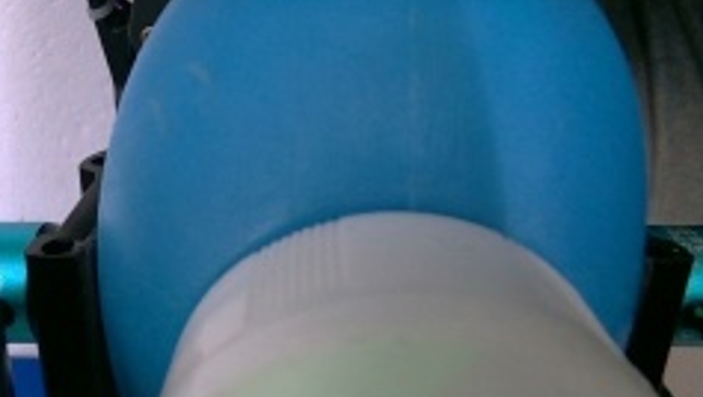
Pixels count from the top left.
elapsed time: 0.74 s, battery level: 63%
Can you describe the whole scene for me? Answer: A large, smooth, rounded blue object fills most of the view, with a whitish, translucent rounded piece that has fine ridges in front of it at the bottom. Black mechanical parts and teal bars show at the left and right edges. Behind them, the background is pale on the left and darker on the upper right.
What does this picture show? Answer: It shows a close-up of a smooth blue rounded object with a whitish ridged part at the front, between black mechanical parts.
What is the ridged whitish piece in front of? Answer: The large blue object.
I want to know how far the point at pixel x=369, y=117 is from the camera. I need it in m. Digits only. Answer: 0.079
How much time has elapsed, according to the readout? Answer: 0.74 s
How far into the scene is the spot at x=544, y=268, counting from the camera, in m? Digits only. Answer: 0.078
